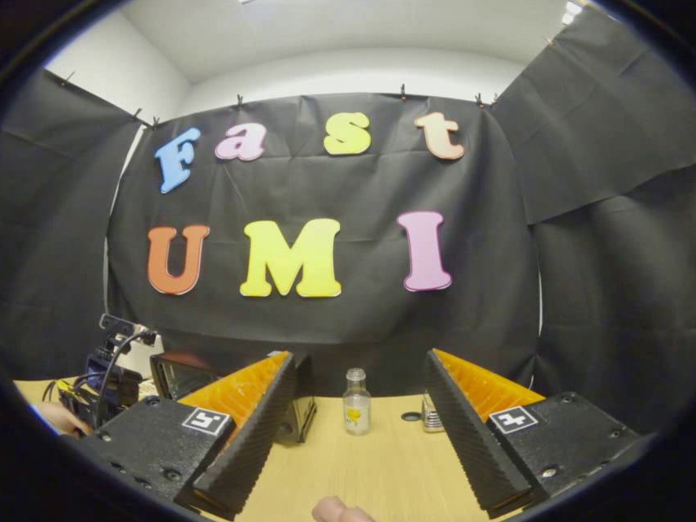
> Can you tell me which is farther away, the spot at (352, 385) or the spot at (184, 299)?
the spot at (184, 299)
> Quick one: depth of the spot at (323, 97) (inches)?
41 inches
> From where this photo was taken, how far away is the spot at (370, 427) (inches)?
21 inches
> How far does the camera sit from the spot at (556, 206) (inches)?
28 inches
